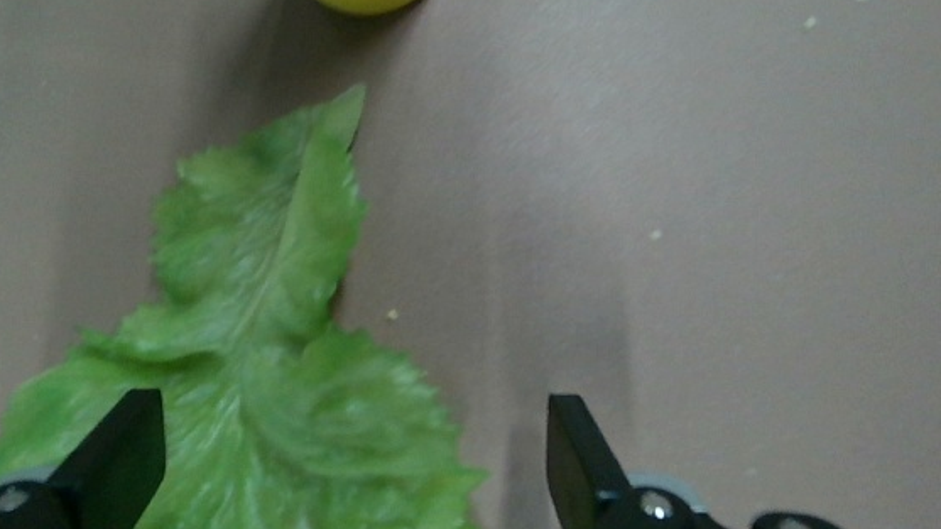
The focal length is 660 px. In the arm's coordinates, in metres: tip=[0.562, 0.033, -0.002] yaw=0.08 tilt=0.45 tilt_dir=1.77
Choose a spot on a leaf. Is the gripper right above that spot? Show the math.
Leaf: at (257, 337)
Spot straight below the gripper: (361, 408)
Error right in the picture ≈ -0.024 m
Error up in the picture ≈ 0.017 m
Picture right, in the arm's axes = (cos(yaw), sin(yaw)) = (cos(0.08), sin(0.08)) = (0.997, 0.080)
Picture up, in the arm's axes = (-sin(yaw), cos(yaw)) = (-0.080, 0.997)
Move = error right × picture right + error up × picture up = -0.024 × (0.997, 0.080) + 0.017 × (-0.080, 0.997) = (-0.025, 0.015) m
New position = tip + move = (0.562, 0.033) + (-0.025, 0.015) = (0.537, 0.048) m
Distance to move = √((-0.025)² + 0.015²) = 0.029 m
Lined up (within 0.02 m)? 0.029 ≥ 0.02, so no
